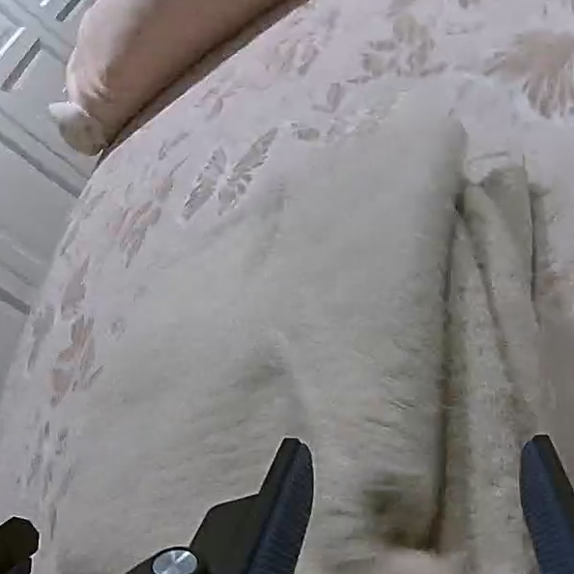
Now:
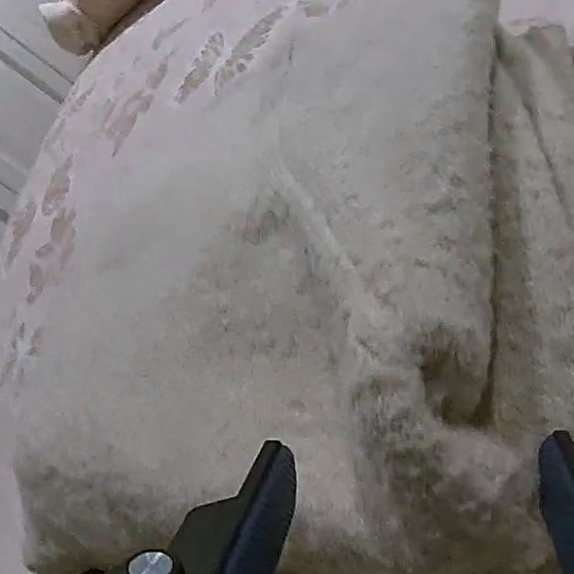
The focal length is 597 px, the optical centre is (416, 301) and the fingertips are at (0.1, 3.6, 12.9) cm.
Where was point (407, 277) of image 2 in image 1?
[369, 435]
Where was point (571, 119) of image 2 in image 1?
[521, 273]
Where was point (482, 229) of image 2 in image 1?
[431, 390]
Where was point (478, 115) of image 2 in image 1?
[434, 282]
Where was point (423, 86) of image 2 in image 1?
[389, 251]
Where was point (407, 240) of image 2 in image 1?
[371, 402]
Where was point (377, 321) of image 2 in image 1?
[346, 469]
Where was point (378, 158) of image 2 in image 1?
[351, 323]
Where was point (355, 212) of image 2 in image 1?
[331, 371]
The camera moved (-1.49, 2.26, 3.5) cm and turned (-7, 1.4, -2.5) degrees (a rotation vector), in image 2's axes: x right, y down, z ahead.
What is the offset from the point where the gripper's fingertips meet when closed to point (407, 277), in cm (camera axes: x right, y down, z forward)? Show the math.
In image 1: (369, 435)
Lens distortion: small
Without the rotation = (369, 435) rotated by (7, -1.4, 2.5) degrees = (351, 358)
Parallax in y = 358 − 277 = 81 px
Pixels from centre = 358 − 301 = 57 px
Depth = (focal length × move down − pixels from centre × move ahead) / parallax = (597 × 2.26 − 57 × 3.5) / 81 = (1349.22 − 199.5) / 81 = 1149.72 / 81 = 14.2 cm
Right of the camera = (x − centre x) × depth / focal length = (407 − 416) × 14.2 / 597 = -0.2 cm
Down from the camera = (y − centre y) × depth / focal length = (277 − 301) × 14.2 / 597 = -0.6 cm
Offset = (right, down, depth) − fingertips = (-0.2, -0.6, 14.2) − (0.1, 3.6, 12.9) = (-0.3, -4.2, 1.3) cm
If I closed now, would that point be between the fingertips? no
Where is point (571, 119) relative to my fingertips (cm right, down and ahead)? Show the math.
In image 1: (521, 273)
Lens distortion: too large to triangulate
Depth by eye ≈ 17.9 cm
Right of the camera ≈ 4.9 cm
Down from the camera ≈ -5.8 cm
Offset = (right, down, depth) − fingertips = (4.9, -5.8, 17.9) − (0.1, 3.6, 12.9) = (4.8, -9.4, 5.0) cm
If I closed now, would that point be between the fingertips? no
